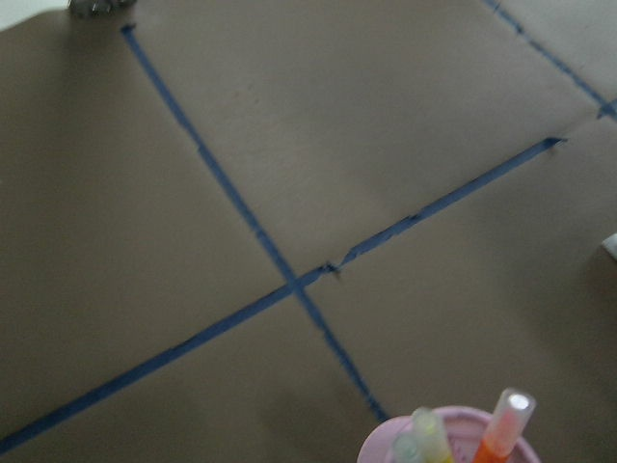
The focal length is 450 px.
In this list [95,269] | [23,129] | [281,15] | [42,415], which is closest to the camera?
[42,415]

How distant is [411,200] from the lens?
414 millimetres

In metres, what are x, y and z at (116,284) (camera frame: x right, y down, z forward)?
(-0.156, 0.040, 0.363)

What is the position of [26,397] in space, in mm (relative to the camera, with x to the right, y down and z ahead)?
(-205, 119, 324)

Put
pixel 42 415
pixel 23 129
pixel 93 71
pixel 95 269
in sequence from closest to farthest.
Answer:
pixel 42 415 → pixel 95 269 → pixel 23 129 → pixel 93 71

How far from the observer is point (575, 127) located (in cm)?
46.4

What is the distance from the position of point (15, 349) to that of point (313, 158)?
0.290 metres

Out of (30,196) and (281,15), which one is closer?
(30,196)

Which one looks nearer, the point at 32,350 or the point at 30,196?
the point at 32,350

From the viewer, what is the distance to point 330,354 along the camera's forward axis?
0.351m

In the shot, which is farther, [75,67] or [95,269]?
[75,67]

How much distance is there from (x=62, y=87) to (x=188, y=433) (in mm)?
348

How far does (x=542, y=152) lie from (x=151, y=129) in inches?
15.11

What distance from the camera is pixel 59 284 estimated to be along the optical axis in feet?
1.179

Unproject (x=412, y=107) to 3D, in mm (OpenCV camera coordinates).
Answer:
(106, -130, 460)

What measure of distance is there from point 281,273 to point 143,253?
117mm

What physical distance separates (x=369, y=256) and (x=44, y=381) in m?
0.269

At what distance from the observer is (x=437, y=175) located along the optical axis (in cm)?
42.8

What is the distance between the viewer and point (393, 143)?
44.0cm

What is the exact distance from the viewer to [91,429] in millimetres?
318

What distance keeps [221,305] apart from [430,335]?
0.560 ft

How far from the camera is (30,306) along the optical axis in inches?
13.80

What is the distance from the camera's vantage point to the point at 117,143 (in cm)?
41.8
